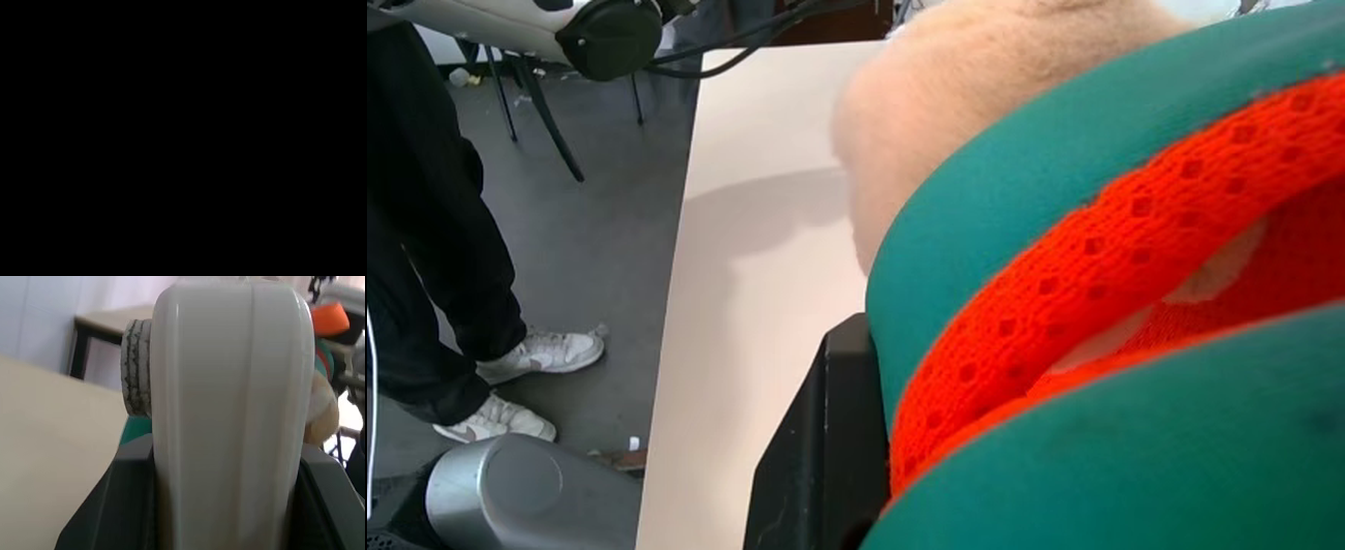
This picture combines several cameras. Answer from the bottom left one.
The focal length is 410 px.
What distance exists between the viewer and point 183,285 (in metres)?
0.073

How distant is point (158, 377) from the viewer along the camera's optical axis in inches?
2.82

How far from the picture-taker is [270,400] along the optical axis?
69mm

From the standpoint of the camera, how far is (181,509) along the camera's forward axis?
0.072 meters

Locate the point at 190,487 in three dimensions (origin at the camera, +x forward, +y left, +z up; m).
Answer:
(0.071, -0.001, -0.013)

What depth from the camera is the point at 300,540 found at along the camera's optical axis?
0.071 m

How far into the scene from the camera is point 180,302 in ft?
0.231

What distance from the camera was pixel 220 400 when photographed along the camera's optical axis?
0.069 m

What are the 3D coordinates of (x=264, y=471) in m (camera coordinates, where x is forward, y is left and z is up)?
(0.070, -0.014, -0.010)

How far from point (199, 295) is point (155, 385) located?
0.057 ft

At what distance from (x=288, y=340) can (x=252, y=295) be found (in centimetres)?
1.0

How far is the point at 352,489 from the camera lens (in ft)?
0.228

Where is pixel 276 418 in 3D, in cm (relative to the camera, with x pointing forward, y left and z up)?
(6.9, -1.6, -0.1)

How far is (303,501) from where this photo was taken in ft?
0.232

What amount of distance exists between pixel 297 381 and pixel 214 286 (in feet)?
0.072

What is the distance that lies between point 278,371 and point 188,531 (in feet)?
0.107

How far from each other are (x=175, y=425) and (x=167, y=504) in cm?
1.5

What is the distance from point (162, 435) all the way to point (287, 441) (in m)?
0.022
